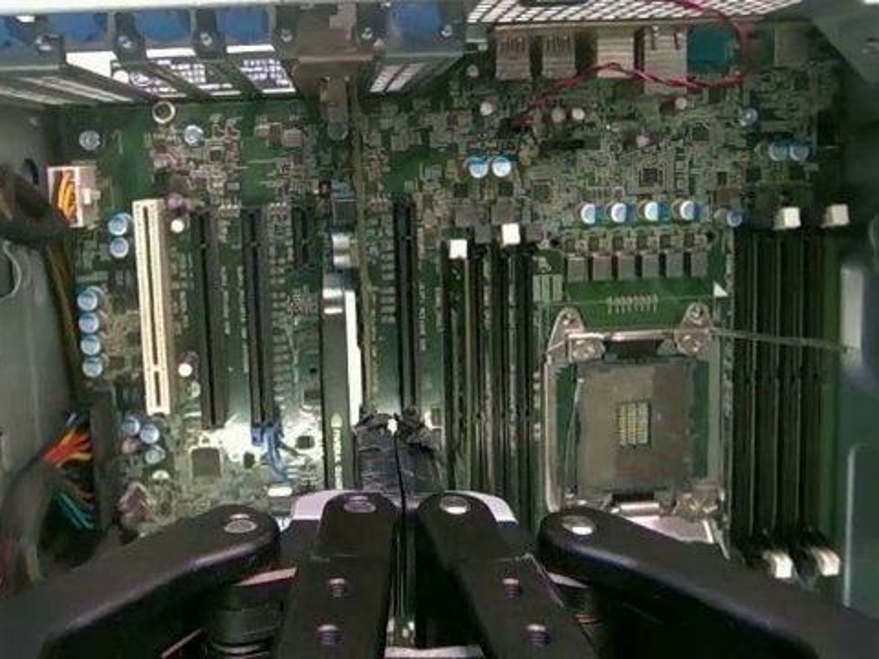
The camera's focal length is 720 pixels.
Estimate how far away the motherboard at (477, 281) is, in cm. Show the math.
Real span: about 31.6 cm
Opposite edges: (75, 261), (827, 300)
Apparent span = sqrt((827 - 75)^2 + (300 - 261)^2) = 753 px
Depth = focal length * real span / apparent span = 720 * 31.6 / 753 = 30.2 cm
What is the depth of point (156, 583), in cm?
8.7
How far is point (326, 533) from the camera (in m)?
0.099
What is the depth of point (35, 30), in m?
0.179
